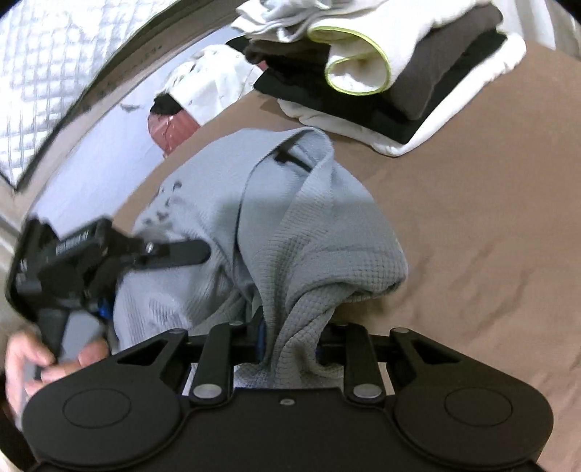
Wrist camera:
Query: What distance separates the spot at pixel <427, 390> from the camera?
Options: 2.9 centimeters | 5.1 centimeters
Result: 5.1 centimeters
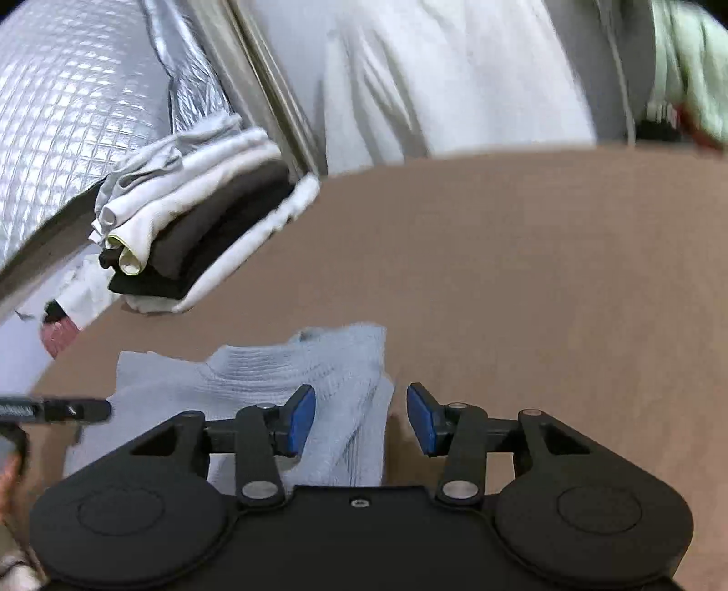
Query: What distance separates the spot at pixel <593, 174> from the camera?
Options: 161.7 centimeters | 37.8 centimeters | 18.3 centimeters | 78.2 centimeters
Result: 37.8 centimeters
